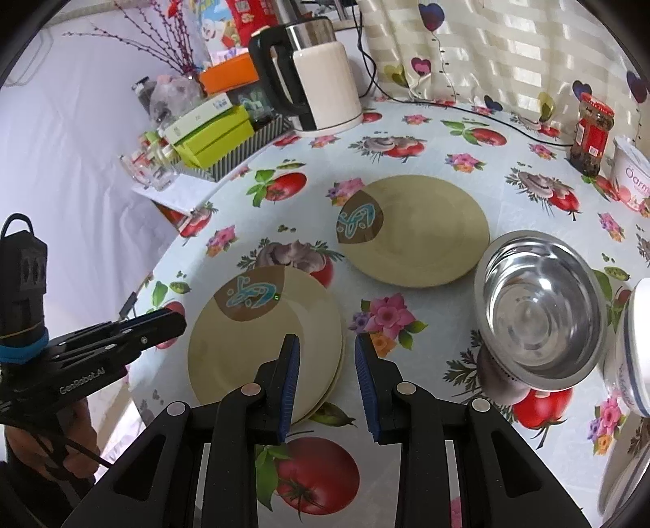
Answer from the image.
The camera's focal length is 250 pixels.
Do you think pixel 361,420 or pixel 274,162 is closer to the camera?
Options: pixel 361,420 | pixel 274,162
pixel 361,420
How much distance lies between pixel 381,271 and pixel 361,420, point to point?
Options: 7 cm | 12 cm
12 cm
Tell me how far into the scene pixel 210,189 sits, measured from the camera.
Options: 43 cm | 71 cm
43 cm
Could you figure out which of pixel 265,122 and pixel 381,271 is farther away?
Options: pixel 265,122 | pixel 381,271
pixel 265,122
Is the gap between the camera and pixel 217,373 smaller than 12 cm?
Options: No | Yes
No
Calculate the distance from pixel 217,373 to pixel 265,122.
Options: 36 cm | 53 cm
53 cm
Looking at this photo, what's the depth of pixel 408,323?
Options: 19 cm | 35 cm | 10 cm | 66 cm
19 cm
